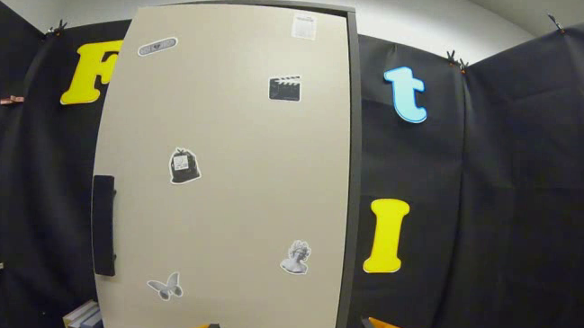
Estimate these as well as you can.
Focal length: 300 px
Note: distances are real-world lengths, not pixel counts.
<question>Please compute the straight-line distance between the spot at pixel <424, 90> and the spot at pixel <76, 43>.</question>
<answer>1.411 m</answer>
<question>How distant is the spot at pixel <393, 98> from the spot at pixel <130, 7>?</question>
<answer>1.183 m</answer>
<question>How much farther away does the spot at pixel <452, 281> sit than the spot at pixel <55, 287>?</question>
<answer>0.344 m</answer>
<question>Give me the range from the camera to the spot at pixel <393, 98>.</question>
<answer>1.066 m</answer>
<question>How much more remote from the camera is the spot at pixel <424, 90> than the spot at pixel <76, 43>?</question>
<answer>0.328 m</answer>
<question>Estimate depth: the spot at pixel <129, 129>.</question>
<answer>0.329 m</answer>
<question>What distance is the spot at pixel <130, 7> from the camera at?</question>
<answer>0.919 m</answer>
